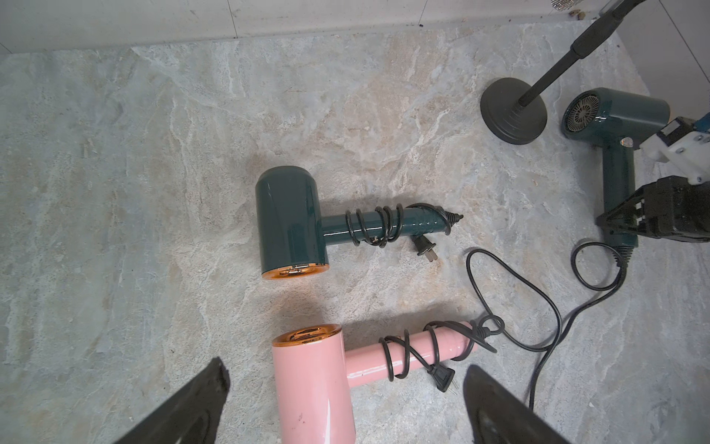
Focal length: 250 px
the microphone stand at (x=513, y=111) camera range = 40 cm.
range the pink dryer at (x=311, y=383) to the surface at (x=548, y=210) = 42 cm.
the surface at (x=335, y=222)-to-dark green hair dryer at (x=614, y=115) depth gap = 8 cm.
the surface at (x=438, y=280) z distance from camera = 33 cm.
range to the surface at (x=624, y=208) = 36 cm.
